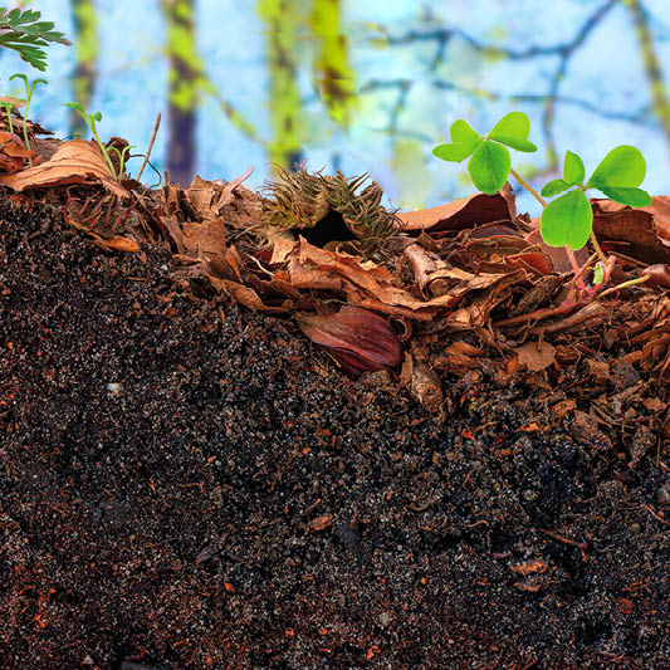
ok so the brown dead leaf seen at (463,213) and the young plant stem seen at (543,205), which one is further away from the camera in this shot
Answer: the brown dead leaf
